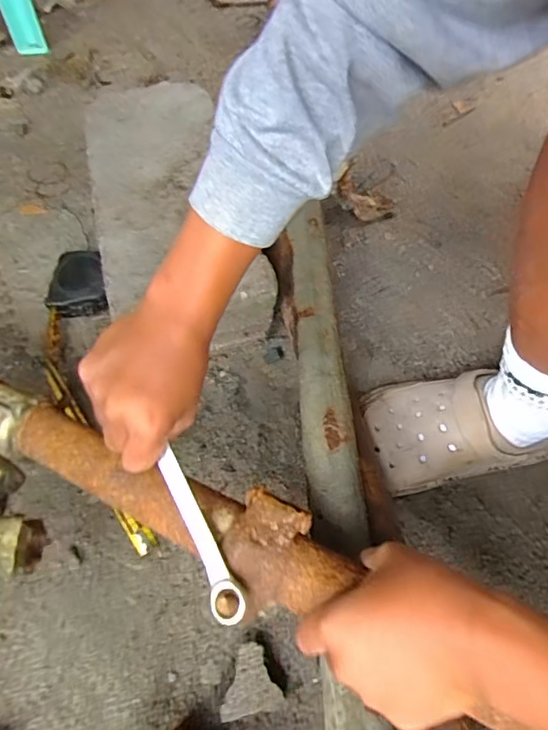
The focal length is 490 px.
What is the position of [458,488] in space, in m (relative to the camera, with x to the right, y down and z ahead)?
(0.199, 0.133, 0.544)

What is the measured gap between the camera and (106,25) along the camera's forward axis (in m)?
0.952

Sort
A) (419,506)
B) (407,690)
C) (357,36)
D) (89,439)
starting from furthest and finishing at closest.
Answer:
(419,506), (89,439), (407,690), (357,36)

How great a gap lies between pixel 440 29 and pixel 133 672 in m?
0.554

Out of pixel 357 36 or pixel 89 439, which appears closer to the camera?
pixel 357 36

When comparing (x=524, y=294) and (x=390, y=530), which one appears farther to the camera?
(x=390, y=530)

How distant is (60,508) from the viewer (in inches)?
21.12

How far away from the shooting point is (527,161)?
0.765m

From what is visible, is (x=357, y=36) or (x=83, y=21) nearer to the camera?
(x=357, y=36)

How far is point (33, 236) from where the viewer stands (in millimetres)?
711

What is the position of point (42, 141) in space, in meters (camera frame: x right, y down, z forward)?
(-0.402, -0.388, 0.813)

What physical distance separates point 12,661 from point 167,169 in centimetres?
55.9

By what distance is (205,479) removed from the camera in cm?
55.4

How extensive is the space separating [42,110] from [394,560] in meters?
0.942

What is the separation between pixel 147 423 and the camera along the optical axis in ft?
1.035

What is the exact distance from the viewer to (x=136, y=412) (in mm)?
315

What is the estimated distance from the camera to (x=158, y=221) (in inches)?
22.14

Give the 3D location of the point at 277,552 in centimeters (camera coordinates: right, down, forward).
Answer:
(0.2, 12.7, 34.0)

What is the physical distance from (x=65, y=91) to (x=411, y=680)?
1015mm

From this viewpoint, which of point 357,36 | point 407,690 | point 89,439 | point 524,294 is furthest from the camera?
point 89,439

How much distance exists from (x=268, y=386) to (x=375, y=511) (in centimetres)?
21.3

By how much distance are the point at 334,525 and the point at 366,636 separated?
120 mm

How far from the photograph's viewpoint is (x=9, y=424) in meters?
0.418
